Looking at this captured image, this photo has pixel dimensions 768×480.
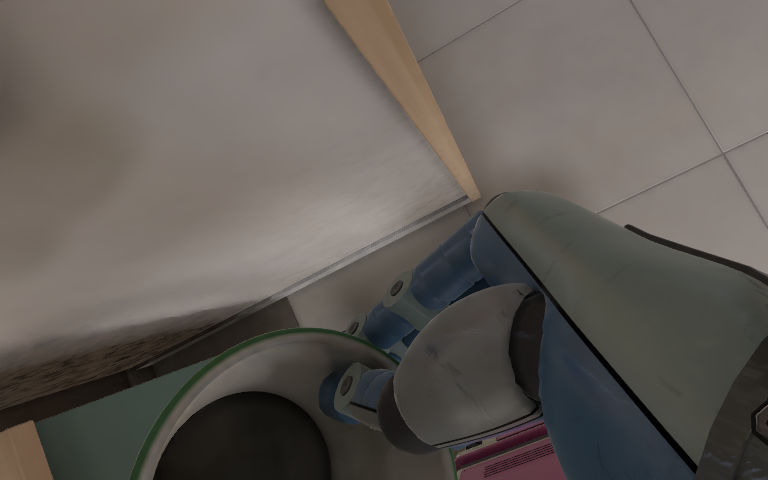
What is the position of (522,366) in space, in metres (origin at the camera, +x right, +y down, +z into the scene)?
(0.022, 0.020, 0.074)

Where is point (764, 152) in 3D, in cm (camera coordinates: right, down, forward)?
(90.2, -20.7, 108.6)

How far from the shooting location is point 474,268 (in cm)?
12.2

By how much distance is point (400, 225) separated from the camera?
117.6 centimetres

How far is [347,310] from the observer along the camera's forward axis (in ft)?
4.42

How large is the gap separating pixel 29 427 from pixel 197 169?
41.9cm

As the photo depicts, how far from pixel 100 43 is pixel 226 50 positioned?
0.07 meters

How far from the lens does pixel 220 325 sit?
1.37m

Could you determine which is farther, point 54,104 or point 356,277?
point 356,277

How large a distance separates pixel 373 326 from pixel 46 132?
0.785ft

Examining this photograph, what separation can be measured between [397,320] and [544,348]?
2.74 inches

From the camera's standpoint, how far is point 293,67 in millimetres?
307

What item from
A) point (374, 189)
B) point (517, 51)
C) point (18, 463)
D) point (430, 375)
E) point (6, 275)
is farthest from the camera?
point (517, 51)

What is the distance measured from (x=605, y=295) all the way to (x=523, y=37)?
133.9 centimetres

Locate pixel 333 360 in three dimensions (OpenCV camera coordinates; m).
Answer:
(-0.015, 0.036, 0.137)

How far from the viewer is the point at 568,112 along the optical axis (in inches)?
47.28

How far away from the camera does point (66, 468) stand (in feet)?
1.93

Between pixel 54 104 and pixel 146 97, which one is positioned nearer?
pixel 54 104

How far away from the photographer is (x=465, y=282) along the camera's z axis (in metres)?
0.12

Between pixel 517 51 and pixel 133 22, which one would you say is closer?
pixel 133 22

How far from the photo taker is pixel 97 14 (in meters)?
0.20

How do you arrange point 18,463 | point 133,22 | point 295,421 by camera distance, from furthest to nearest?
point 18,463 → point 133,22 → point 295,421

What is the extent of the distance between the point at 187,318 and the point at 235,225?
586 mm
